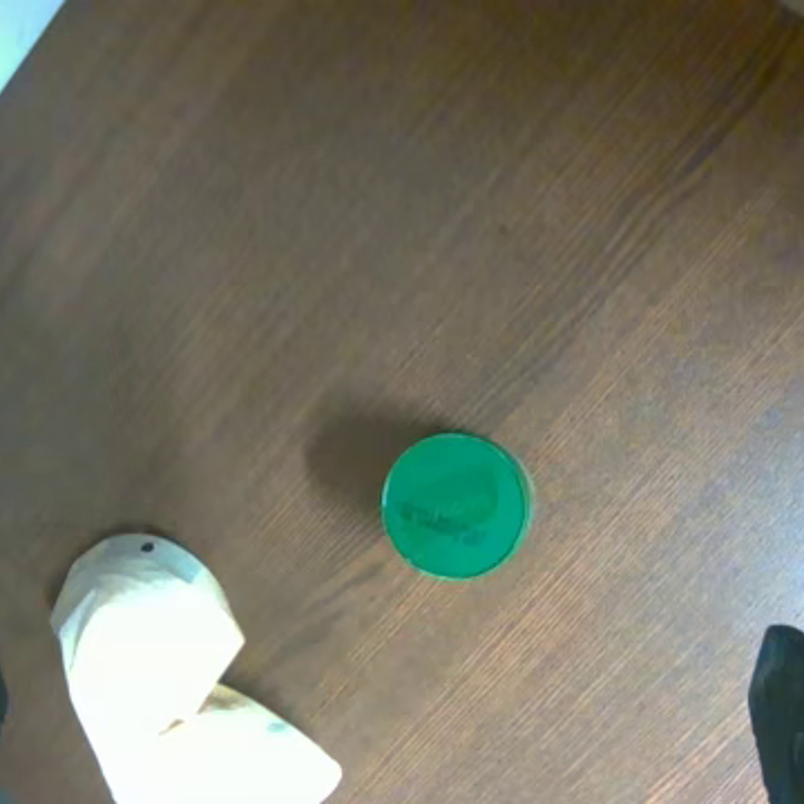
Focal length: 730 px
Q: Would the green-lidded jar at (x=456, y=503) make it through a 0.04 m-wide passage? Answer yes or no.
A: No
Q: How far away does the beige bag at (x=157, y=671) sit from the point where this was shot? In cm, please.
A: 38.7 cm from the camera.
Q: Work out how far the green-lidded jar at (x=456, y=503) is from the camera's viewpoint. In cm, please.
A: 32.8 cm.
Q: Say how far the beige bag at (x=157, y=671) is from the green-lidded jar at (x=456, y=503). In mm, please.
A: They're about 192 mm apart.
